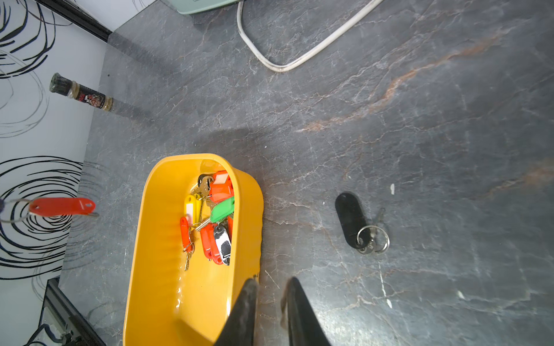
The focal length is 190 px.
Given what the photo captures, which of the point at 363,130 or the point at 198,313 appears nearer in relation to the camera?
the point at 363,130

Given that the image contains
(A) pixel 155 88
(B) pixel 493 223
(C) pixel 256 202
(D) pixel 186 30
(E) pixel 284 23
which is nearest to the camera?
(B) pixel 493 223

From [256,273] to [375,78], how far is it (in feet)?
0.737

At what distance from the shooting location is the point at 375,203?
0.585 feet

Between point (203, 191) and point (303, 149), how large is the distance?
0.507 ft

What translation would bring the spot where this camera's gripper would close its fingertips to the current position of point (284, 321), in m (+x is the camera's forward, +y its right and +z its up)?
(0.109, 0.014, -0.097)

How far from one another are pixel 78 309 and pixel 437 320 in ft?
2.226

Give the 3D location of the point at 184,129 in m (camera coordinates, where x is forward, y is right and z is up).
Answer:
(0.340, -0.152, 0.070)

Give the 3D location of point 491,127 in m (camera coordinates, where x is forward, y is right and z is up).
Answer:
(0.147, 0.167, 0.032)

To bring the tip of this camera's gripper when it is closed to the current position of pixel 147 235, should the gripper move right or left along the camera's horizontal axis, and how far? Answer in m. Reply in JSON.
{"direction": "left", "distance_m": 0.166}

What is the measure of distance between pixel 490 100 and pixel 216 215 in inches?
10.95

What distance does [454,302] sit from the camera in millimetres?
143

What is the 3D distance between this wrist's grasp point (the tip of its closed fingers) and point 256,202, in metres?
0.122

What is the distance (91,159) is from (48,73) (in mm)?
266

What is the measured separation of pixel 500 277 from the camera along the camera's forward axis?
13.4cm

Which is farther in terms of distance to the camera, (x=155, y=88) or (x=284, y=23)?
(x=155, y=88)

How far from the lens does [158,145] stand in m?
0.374

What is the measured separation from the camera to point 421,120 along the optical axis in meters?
0.170

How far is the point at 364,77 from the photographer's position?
19.8cm

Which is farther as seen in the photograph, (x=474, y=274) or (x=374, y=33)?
(x=374, y=33)

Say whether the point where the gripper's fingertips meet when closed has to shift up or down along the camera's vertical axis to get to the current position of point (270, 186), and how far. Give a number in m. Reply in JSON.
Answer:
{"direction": "up", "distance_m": 0.034}

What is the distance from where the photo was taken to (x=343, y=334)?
17.7 cm

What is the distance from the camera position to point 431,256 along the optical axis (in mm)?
154

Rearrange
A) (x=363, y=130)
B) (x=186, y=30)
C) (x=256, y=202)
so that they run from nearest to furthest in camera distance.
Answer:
(x=363, y=130) → (x=256, y=202) → (x=186, y=30)

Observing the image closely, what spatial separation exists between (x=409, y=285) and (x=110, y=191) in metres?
0.568

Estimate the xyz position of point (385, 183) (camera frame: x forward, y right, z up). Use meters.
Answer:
(0.177, 0.104, -0.009)

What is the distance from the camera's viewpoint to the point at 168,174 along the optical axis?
0.870 ft
